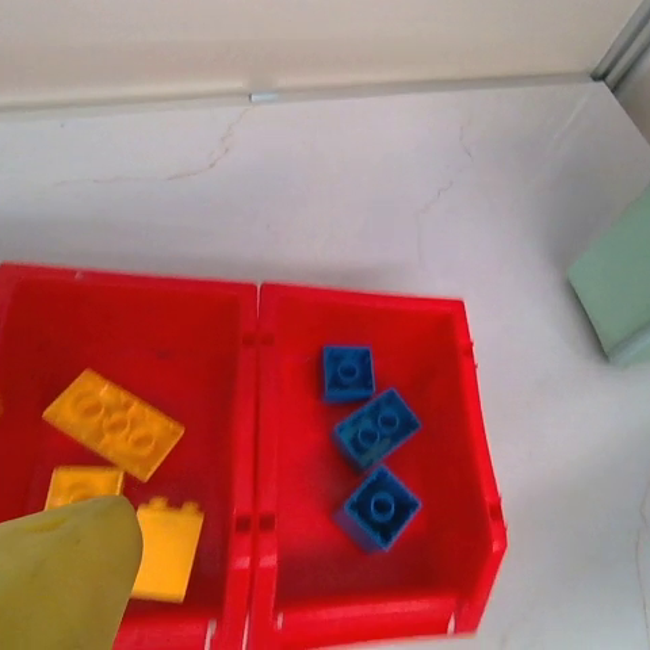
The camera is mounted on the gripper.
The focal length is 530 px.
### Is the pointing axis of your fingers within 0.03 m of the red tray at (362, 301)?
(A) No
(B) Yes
(A)

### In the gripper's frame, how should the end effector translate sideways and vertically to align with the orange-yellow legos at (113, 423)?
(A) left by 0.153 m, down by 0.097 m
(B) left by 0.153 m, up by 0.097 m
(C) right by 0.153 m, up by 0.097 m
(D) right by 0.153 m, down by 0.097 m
(A)

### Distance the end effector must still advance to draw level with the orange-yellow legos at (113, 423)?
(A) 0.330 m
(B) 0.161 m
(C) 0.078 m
(B)

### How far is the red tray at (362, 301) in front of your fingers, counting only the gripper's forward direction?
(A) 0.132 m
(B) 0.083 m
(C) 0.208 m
(C)

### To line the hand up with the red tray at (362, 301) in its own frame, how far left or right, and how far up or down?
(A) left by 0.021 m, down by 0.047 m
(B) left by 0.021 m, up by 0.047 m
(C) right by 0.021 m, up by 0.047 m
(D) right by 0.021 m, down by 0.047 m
(A)

